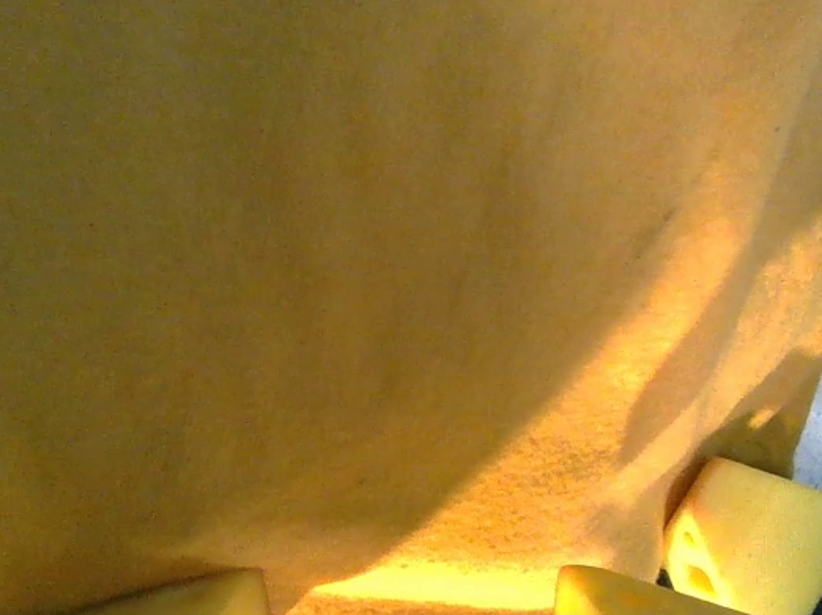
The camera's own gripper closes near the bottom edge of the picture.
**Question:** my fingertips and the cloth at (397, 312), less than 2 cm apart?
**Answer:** no

